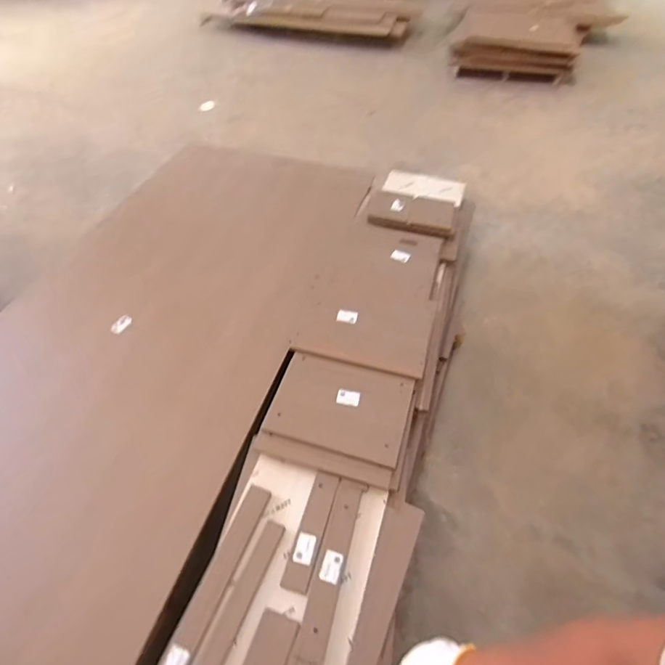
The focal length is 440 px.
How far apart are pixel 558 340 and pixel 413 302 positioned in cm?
70.4

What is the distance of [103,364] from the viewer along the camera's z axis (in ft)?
5.283

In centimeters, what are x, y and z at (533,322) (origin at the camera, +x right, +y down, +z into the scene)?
(78.5, -3.8, 172.6)

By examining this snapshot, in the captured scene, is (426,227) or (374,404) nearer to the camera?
(374,404)

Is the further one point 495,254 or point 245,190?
point 495,254

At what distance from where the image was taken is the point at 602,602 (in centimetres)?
123.3

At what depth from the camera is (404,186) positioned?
1880 mm

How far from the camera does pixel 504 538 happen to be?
1349mm

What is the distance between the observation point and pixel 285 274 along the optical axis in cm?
175.3

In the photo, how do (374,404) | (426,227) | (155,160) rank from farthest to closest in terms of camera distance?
(155,160) > (426,227) > (374,404)

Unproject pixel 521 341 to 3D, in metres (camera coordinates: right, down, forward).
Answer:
(0.721, 0.035, 1.688)

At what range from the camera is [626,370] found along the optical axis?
64.77 inches

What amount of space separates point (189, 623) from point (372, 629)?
37.6 centimetres

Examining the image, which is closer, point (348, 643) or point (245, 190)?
point (348, 643)

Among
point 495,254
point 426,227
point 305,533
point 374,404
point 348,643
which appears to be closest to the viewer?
point 348,643

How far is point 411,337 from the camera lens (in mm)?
1318

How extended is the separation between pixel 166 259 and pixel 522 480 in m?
1.502

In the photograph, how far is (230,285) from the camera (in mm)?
1744

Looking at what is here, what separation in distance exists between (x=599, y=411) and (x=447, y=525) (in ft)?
2.277

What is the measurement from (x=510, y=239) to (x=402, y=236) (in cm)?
76.2

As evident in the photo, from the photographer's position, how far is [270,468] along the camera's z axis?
1109 mm

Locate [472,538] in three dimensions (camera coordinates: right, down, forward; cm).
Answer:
(42.3, 62.3, 134.1)

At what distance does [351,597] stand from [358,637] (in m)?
0.073
